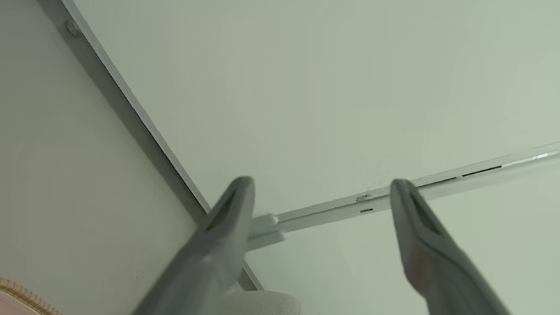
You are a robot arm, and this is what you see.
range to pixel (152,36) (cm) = 74
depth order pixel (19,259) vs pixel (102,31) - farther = pixel (102,31)
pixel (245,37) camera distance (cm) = 73
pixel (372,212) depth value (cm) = 92
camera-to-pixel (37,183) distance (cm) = 63
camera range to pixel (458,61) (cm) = 71
